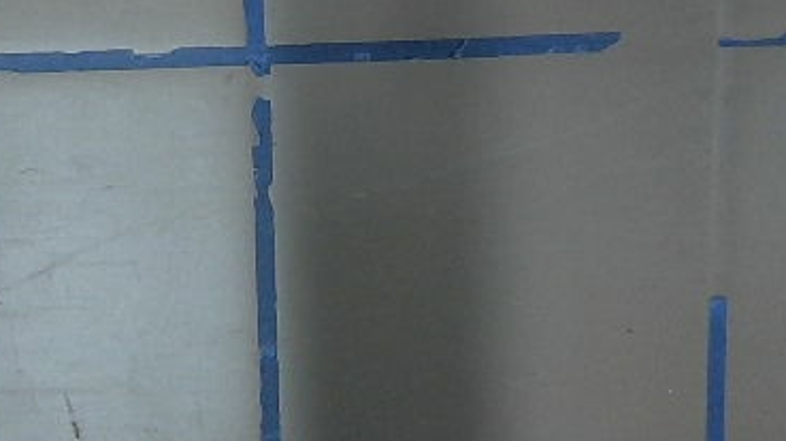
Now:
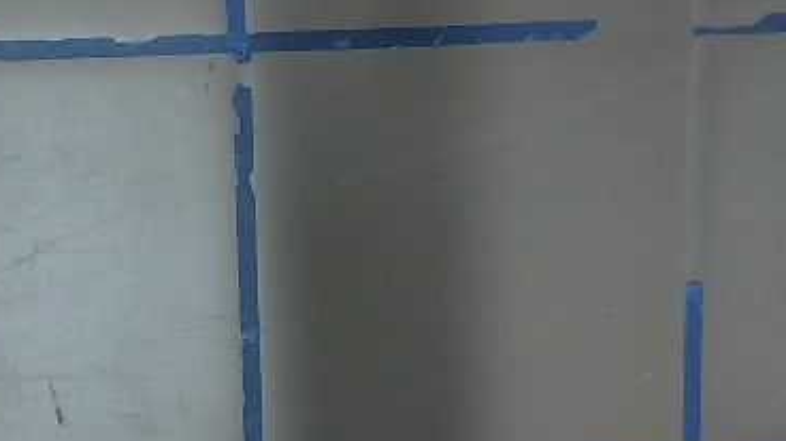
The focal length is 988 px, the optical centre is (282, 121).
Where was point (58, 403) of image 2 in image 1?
[75, 417]
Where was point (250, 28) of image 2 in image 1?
[269, 41]
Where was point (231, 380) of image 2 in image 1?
[248, 394]
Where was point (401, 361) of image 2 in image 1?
[420, 376]
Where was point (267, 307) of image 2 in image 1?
[285, 322]
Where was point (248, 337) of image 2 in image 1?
[265, 351]
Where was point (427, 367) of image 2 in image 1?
[446, 382]
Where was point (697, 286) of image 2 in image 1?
[721, 301]
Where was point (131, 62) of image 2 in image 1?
[148, 75]
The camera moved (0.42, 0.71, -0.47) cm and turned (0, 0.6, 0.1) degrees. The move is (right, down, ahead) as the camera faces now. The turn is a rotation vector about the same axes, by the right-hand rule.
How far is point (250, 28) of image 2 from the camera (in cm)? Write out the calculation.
Match in image 1: (269, 41)
Lens distortion: small
Corrected for the turn = (269, 41) rotated by (0, -0.6, -0.1) degrees = (259, 41)
Disparity in y = 41 - 28 = 13 px
Pixels from centre = 41 - 121 = -80 px
Depth = (focal length * move down - pixels from centre * move ahead) / disparity = (988 * 0.71 - (-80) * (-0.47)) / 13 = (701.48 - 37.6) / 13 = 663.88 / 13 = 51.1 cm
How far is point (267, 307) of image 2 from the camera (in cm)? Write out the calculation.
Match in image 1: (285, 322)
Lens distortion: small
Corrected for the turn = (285, 322) rotated by (0, -0.6, -0.1) degrees = (275, 322)
Disparity in y = 322 - 307 = 15 px
Pixels from centre = 322 - 121 = 201 px
Depth = (focal length * move down - pixels from centre * move ahead) / disparity = (988 * 0.71 - 201 * (-0.47)) / 15 = (701.48 - (-94.47)) / 15 = 795.95 / 15 = 53.1 cm
